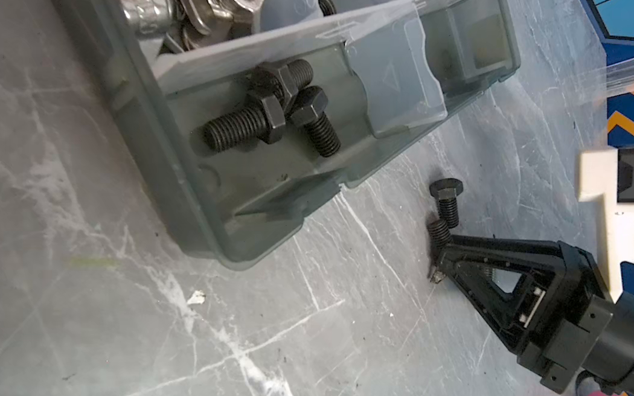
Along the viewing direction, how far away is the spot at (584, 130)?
It's roughly 60.0cm from the lens.
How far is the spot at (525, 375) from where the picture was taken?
Around 39.5cm.
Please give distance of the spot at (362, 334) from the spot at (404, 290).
roughly 4.8cm
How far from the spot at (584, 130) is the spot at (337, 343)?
Looks like 57.4cm.
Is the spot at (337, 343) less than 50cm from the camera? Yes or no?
Yes
